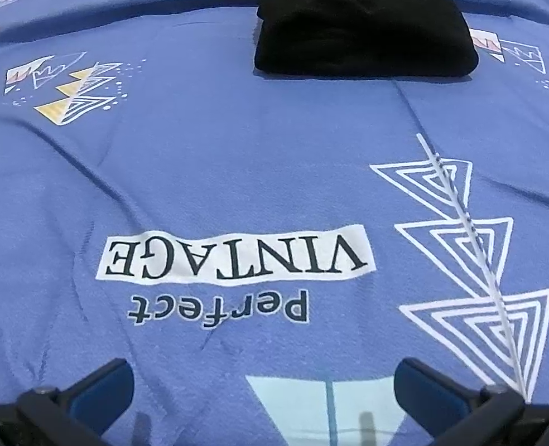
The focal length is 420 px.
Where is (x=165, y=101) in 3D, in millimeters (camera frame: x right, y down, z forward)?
(-99, -113, 362)

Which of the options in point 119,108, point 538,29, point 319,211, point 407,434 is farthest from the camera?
point 538,29

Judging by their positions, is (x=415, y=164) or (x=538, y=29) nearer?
(x=415, y=164)

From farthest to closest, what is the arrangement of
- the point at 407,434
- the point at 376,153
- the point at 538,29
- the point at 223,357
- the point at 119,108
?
the point at 538,29
the point at 119,108
the point at 376,153
the point at 223,357
the point at 407,434

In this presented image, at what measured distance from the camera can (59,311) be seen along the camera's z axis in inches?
8.43

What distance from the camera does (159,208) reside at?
267mm

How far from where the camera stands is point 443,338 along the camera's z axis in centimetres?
19.6

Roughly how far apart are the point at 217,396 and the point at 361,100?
275mm

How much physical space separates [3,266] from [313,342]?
0.685 feet

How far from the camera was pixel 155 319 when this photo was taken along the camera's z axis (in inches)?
8.33

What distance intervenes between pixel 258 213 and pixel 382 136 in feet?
0.409

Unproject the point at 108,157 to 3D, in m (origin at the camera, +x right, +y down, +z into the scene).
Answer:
(-0.129, -0.053, 0.305)

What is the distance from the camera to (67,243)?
0.249 meters

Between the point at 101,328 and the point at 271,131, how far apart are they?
196 millimetres

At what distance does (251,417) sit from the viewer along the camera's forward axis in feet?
0.571

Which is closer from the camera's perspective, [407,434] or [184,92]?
[407,434]

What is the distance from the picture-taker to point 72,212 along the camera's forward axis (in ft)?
0.879

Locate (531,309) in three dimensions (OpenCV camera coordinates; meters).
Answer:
(0.149, 0.046, 0.203)

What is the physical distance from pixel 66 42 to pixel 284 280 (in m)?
0.523

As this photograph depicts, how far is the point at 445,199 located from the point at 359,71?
0.578ft

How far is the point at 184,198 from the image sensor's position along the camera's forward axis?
0.273m

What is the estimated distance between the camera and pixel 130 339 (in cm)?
20.3

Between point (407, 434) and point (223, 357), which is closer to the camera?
point (407, 434)
